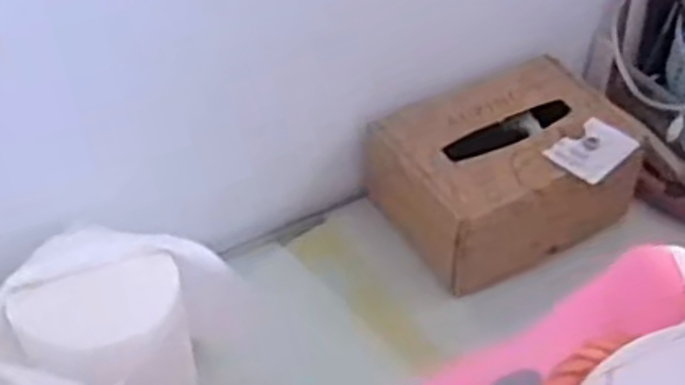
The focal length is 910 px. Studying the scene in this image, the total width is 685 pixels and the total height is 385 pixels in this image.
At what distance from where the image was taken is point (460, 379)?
31.3cm

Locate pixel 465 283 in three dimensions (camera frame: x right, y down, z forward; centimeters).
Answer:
(9.6, 7.0, 71.3)

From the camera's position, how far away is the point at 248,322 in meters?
0.720

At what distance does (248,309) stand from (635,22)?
42.0cm

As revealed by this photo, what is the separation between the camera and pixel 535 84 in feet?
2.476

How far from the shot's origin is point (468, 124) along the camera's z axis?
72.6 cm

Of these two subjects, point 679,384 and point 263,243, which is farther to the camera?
point 263,243

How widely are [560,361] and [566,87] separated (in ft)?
1.615

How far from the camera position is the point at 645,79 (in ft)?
2.611

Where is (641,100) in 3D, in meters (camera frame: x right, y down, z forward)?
(0.262, -0.081, 0.788)

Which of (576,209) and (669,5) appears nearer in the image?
(576,209)

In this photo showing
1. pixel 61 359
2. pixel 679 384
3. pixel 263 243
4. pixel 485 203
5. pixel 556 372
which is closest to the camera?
pixel 679 384

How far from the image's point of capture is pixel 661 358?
0.251 meters

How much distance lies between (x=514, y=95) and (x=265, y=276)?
25.1cm

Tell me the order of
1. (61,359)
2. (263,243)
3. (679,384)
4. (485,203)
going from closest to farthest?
(679,384)
(61,359)
(485,203)
(263,243)

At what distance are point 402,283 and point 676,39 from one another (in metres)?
0.323

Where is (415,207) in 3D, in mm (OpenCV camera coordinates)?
(56, 12, 702)

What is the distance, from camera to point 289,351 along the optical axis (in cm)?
70.7

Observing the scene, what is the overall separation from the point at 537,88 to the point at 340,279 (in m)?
0.227

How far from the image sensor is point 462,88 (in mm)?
758

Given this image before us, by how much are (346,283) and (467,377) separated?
1.306 feet

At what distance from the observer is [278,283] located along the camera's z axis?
72.1cm

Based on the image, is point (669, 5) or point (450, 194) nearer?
point (450, 194)
